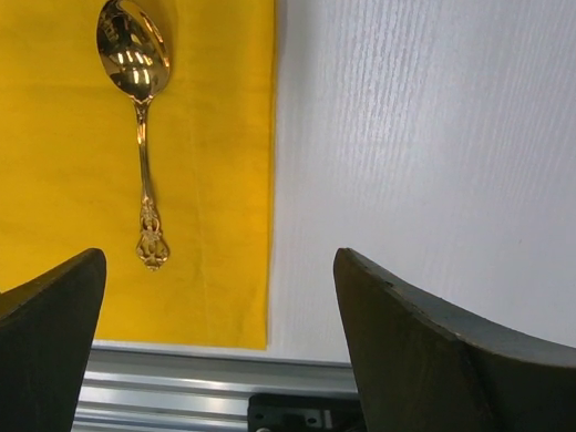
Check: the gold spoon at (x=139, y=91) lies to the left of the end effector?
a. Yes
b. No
a
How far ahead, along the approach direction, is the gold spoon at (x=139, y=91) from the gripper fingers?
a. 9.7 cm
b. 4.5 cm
a
